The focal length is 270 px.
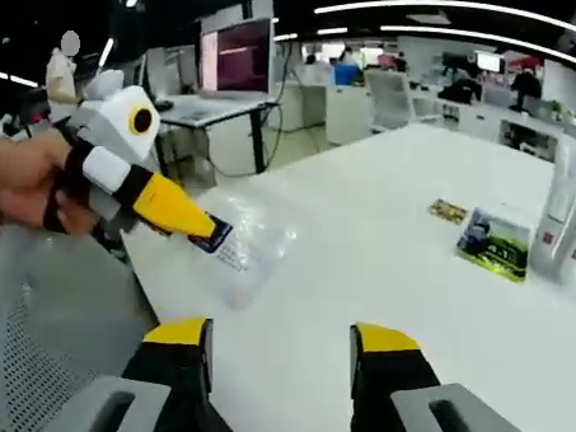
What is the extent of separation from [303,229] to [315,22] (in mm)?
5388

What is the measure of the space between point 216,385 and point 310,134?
11.640 feet

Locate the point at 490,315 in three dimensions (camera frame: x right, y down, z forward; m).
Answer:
(0.219, 0.112, 0.216)

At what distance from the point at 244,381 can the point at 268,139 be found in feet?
11.071

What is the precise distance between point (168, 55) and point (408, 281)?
5.348 meters

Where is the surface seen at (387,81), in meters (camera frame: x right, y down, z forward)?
(0.729, -0.963, 1.684)

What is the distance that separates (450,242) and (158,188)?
366 mm

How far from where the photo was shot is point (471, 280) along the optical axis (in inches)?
10.46

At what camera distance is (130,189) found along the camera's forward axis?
138mm

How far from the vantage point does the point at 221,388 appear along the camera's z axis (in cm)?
18.4

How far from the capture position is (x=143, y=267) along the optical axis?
1.029ft

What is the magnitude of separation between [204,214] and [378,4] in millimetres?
5451

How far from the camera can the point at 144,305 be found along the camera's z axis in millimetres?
269

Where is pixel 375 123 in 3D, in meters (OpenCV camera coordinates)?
(0.719, -0.742, 2.017)

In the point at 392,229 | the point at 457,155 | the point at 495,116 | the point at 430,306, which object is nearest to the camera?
the point at 430,306

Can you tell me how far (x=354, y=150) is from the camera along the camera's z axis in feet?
2.253

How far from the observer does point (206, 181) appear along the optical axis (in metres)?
1.996

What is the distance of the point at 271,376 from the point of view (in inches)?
7.70

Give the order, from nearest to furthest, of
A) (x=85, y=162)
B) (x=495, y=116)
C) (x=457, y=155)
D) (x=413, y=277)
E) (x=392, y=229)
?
(x=85, y=162) < (x=413, y=277) < (x=392, y=229) < (x=457, y=155) < (x=495, y=116)

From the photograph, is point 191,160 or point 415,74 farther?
point 415,74

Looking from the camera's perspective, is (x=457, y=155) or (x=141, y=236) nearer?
(x=141, y=236)

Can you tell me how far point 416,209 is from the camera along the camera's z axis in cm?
41.7

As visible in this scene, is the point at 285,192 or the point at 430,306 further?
the point at 285,192
